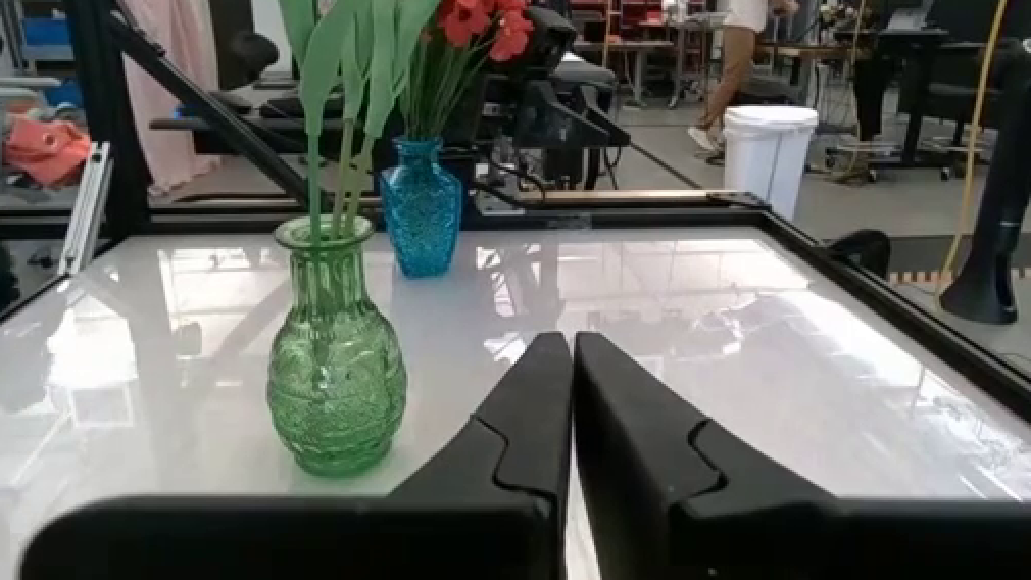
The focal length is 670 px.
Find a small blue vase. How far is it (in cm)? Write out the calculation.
Pixel: (421, 186)
Edges: (421, 139), (421, 276)
Size in the image = 276 - 139 = 137 px
Actual size: about 12.8 cm
Distance from the camera = focal length * actual size / size in the image = 670 * 12.8 / 137 = 62.6 cm
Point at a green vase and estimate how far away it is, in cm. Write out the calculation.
Pixel: (333, 358)
Edges: (336, 239), (336, 474)
Size in the image = 474 - 239 = 235 px
Actual size: about 12.7 cm
Distance from the camera = focal length * actual size / size in the image = 670 * 12.7 / 235 = 36.2 cm
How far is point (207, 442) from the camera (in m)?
0.390
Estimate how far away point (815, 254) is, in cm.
67.3
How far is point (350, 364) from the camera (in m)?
0.342
